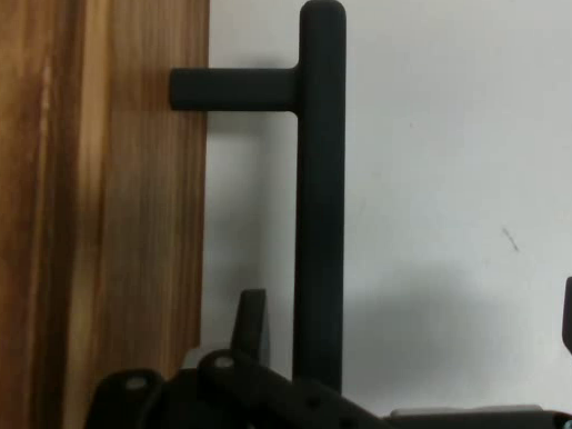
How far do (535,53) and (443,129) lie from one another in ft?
0.154

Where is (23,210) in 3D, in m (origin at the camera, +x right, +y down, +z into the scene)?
(-0.055, -0.001, 0.144)

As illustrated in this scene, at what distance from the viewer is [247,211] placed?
0.895ft

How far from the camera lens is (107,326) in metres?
0.164

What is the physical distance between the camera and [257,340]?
154 millimetres

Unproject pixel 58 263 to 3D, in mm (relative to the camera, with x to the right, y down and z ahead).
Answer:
(-49, 11, 147)

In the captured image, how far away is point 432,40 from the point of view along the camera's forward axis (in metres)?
0.273

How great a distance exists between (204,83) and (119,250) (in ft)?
0.220

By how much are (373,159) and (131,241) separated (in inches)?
4.76

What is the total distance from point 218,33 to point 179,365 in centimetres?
13.8

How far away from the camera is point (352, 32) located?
27.7cm

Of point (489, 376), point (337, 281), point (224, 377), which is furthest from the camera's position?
point (489, 376)

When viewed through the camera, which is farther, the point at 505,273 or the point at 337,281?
the point at 505,273

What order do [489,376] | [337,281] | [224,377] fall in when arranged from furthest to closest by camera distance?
[489,376]
[337,281]
[224,377]

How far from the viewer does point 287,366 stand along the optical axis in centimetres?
26.3

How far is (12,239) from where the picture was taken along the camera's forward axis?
0.143 meters

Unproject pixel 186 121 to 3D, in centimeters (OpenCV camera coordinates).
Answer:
(-3.5, -3.3, 23.9)

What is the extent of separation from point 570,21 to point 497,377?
14.3cm

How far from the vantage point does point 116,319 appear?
17.0 centimetres

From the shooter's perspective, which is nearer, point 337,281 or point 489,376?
point 337,281

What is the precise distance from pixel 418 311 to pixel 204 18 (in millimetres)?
143

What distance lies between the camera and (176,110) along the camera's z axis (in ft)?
0.735

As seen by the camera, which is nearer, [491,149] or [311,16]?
[311,16]
